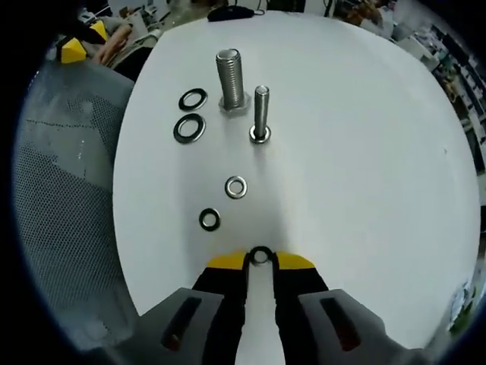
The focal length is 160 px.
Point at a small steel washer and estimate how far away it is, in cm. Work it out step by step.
Location: (235, 179)
Endpoints: (225, 187), (247, 187)
Size in pixels = 247 - 225 = 22 px
Actual size ≈ 2.0 cm
Depth = focal length * actual size / size in pixels = 160 * 2.0 / 22 = 14.5 cm
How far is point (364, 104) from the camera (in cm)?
16.8
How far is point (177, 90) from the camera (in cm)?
17.0
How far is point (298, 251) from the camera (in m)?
0.130
